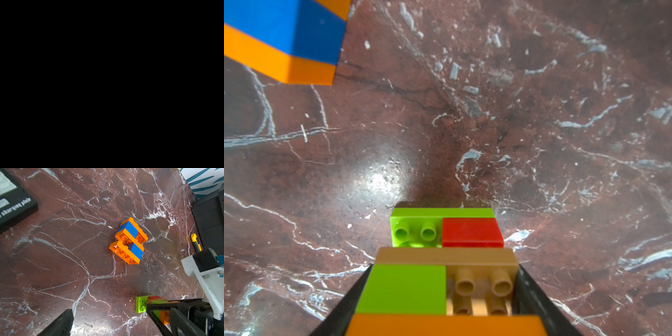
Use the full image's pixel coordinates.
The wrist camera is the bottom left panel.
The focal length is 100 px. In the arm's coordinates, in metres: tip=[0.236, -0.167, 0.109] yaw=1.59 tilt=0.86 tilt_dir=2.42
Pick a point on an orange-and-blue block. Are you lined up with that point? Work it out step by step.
Orange-and-blue block: at (128, 242)
Going straight down, the gripper lands at: (86, 293)
Error right in the picture ≈ 0.080 m
Error up in the picture ≈ 0.093 m
Picture right, in the arm's axes = (cos(yaw), sin(yaw)) = (cos(1.59), sin(1.59)) = (-0.019, 1.000)
Picture up, in the arm's axes = (-sin(yaw), cos(yaw)) = (-1.000, -0.019)
Move = error right · picture right + error up · picture up = 0.080 · (-0.019, 1.000) + 0.093 · (-1.000, -0.019) = (-0.095, 0.078) m
Goal = tip + move = (0.236, -0.167) + (-0.095, 0.078) = (0.141, -0.089) m
Length of the move = √((-0.095)² + 0.078²) = 0.123 m
Lined up (within 0.02 m)? 0.123 ≥ 0.02, so no
